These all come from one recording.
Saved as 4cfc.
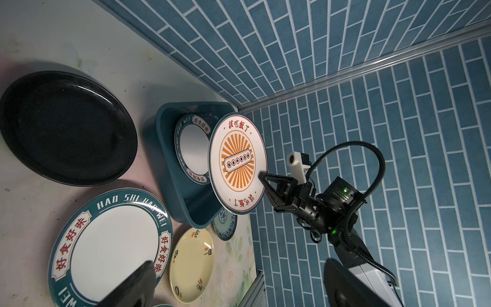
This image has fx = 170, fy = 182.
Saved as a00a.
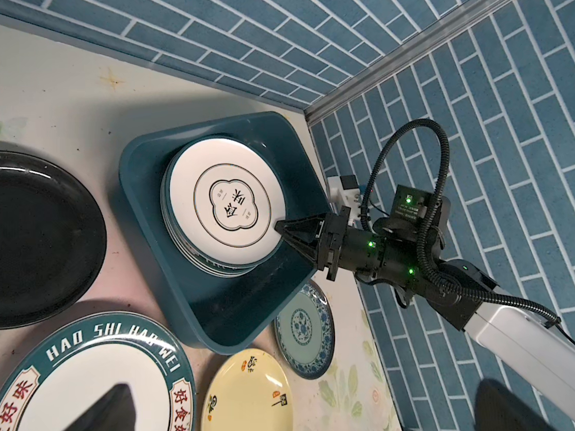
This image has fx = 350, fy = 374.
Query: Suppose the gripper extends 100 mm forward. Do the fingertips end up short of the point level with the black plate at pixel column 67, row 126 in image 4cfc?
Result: Yep
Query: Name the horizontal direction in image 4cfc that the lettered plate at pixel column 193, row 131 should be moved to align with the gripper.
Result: Right
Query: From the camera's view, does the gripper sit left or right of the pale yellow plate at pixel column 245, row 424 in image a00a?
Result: Right
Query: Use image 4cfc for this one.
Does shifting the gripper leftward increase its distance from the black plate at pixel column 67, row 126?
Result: Nope
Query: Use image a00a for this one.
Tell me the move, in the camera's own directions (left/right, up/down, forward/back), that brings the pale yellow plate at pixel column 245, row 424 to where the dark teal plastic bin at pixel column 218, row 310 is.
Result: Left 40 mm, then up 128 mm, then forward 19 mm
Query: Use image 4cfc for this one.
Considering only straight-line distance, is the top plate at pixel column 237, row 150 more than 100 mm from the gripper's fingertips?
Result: Yep
